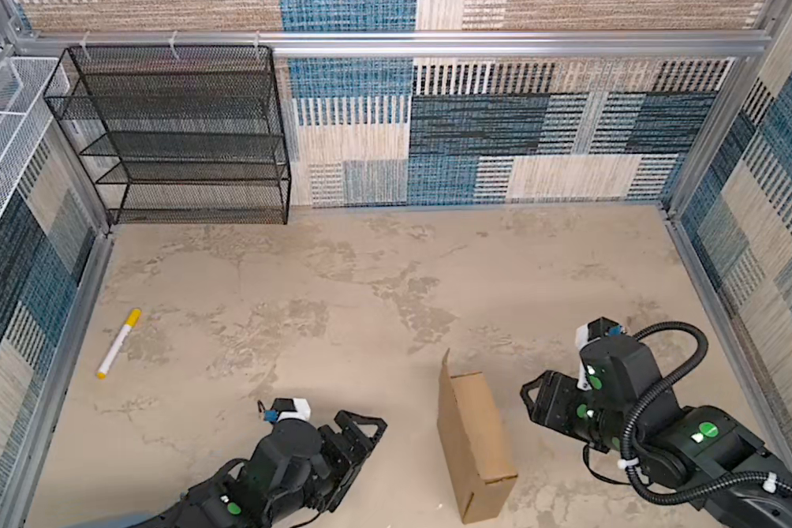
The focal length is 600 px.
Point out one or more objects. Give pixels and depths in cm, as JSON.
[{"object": "black wire mesh shelf", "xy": [169, 133], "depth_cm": 112.6}]
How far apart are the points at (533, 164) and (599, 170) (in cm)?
13.7
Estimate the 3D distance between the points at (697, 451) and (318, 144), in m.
0.843
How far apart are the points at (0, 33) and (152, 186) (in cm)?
37.4
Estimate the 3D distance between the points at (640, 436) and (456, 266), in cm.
60.6
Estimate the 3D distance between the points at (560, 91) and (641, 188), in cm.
32.3
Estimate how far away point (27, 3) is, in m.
0.916
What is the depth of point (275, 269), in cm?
114.9
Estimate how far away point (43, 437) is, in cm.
96.5
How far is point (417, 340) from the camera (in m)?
1.038
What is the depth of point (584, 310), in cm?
109.5
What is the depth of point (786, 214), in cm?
96.7
